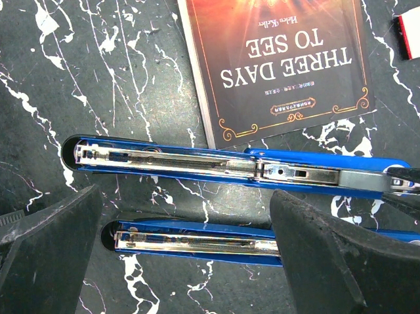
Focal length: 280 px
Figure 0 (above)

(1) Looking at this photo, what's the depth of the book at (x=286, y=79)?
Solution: 22.8 centimeters
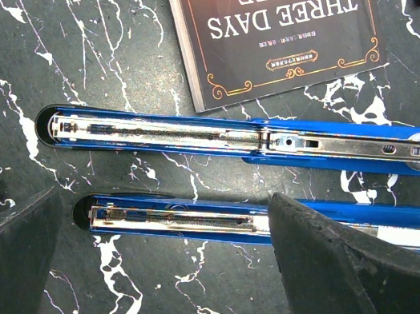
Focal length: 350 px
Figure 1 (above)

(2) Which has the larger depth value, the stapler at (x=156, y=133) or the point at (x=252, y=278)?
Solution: the point at (x=252, y=278)
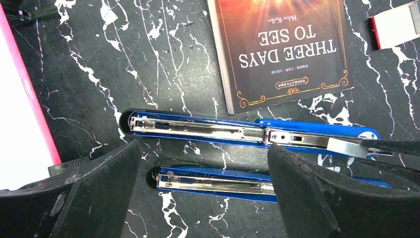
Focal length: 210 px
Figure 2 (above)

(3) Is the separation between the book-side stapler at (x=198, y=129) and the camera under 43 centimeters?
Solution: yes
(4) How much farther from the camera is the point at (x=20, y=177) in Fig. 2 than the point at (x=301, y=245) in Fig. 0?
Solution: 5.2 centimeters
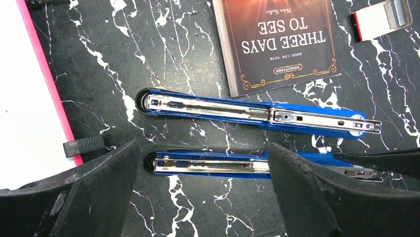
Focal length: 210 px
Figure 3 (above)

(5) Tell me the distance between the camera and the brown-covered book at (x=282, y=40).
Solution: 24.5 centimeters
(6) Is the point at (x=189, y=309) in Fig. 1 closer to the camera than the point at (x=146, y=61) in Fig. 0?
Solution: no
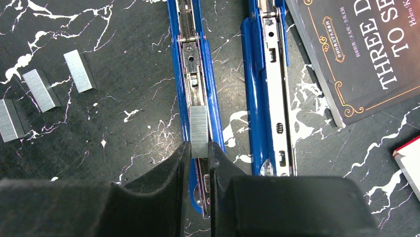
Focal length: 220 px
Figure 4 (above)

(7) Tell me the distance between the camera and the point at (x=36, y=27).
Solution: 18.1 centimeters
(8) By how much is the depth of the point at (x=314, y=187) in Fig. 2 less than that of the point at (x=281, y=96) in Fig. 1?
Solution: 17.1 centimeters
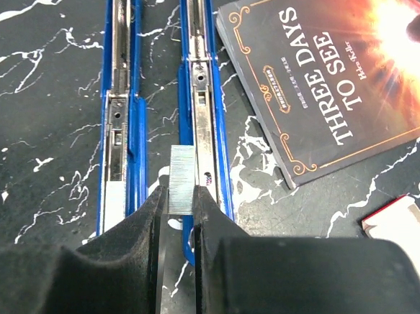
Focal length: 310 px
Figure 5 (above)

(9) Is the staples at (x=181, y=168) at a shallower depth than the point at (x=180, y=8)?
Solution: yes
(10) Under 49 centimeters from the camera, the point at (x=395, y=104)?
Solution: yes
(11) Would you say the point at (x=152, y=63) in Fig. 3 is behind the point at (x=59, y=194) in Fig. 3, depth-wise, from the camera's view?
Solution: yes
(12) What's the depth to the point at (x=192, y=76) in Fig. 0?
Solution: 22.6 centimeters
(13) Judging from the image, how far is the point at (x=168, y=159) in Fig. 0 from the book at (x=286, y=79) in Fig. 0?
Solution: 11.3 centimeters
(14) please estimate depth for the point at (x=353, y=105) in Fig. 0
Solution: 24.1 centimeters
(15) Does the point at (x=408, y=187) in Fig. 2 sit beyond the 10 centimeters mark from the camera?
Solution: yes
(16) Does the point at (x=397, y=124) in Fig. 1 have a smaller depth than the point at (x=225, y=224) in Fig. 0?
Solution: no
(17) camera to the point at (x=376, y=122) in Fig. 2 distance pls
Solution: 25.3 centimeters
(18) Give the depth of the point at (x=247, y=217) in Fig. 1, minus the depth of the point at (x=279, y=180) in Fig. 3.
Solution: 10.3 centimeters
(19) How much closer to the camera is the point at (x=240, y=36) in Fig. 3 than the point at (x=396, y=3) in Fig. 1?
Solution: 4.4 centimeters
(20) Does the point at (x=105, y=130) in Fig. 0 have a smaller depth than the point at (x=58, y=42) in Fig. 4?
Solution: no
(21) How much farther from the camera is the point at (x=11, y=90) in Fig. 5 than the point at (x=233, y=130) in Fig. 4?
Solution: 4.7 centimeters
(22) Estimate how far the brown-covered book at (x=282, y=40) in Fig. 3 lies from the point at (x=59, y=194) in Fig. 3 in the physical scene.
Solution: 25.2 centimeters
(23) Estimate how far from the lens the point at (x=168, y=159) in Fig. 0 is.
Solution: 20.3 centimeters
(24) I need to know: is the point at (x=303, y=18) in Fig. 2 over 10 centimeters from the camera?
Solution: yes
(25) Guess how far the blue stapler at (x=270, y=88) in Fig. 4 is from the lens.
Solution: 16.1 centimeters
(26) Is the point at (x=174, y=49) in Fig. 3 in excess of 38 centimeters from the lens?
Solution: no
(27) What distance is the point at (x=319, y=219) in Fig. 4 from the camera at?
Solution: 3.0 centimeters
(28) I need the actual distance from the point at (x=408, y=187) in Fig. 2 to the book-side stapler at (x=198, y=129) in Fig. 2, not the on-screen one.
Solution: 27.8 centimeters
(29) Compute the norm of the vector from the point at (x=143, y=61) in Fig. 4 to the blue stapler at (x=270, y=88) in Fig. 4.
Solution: 10.8 centimeters
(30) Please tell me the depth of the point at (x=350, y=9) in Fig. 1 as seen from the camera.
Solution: 25.3 centimeters
